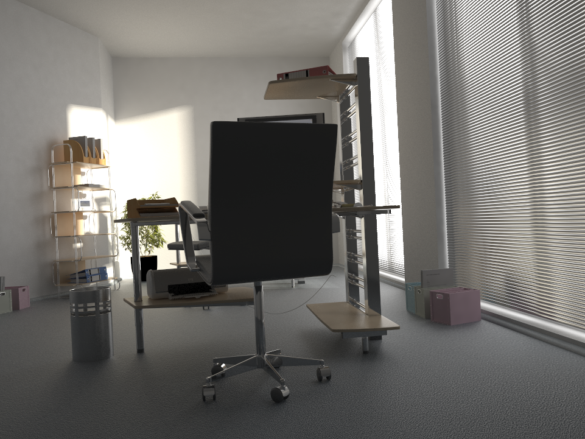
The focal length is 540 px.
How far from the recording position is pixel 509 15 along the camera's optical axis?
3.12 m

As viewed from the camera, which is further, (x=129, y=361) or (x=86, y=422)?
(x=129, y=361)

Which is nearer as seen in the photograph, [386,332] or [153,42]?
[386,332]

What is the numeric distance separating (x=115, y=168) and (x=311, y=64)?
307 centimetres

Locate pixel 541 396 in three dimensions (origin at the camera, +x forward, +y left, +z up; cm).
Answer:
(195, -91, -64)

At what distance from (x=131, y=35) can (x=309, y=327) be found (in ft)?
15.5

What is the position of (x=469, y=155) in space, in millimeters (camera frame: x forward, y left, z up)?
(3716, -1219, 441)

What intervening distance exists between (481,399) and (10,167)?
4864 millimetres

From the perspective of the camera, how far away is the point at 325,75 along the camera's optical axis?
9.77 feet

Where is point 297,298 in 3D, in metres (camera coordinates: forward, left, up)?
(4.72, -0.04, -0.69)

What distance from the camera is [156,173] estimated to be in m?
7.39

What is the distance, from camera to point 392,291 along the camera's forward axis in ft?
15.8

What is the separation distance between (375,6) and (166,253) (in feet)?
13.5

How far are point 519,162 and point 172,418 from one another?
2.32m

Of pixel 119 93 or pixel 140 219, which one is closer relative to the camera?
pixel 140 219

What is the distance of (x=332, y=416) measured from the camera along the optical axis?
73.4 inches

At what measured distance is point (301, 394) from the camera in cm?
212

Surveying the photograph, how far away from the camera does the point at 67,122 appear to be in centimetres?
598

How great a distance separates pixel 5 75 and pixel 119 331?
3.13 metres

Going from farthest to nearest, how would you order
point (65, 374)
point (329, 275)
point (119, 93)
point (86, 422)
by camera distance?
point (119, 93) → point (329, 275) → point (65, 374) → point (86, 422)

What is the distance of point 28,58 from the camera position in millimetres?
5499

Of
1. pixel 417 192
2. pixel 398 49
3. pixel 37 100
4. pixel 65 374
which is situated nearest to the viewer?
pixel 65 374

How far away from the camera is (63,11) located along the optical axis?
225 inches
